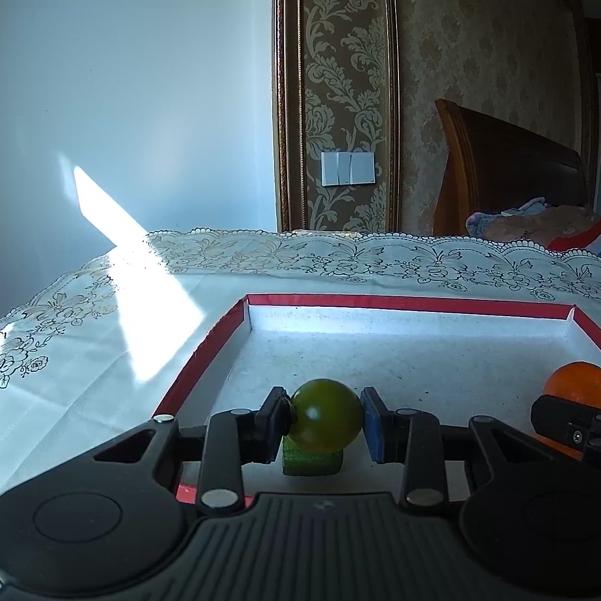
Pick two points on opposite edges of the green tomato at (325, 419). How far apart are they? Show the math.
Actual span ≈ 3.1 cm
Opposite edges: (323, 453), (329, 379)
Span in pixels = sqrt((329 - 323)^2 + (453 - 379)^2) = 74 px
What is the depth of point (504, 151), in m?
1.178
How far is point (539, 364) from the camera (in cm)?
24.8
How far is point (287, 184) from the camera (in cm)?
79.1
